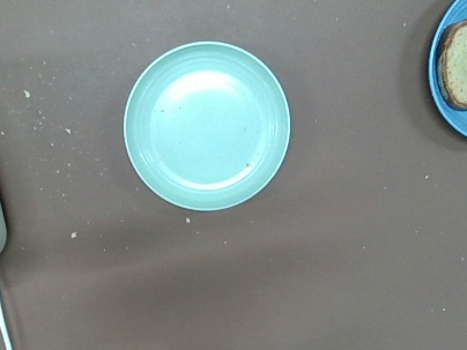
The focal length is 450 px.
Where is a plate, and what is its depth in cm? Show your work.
Location: (208, 110)
Edge pixels: (206, 42), (206, 209)
Apparent span = 209 − 42 = 167 px
Real span ≈ 19.8 cm
Depth = focal length × real span ÷ apparent span = 450 × 19.8 ÷ 167 = 53.4 cm
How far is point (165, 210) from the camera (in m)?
0.582
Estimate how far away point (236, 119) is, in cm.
54.9
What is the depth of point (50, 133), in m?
0.557
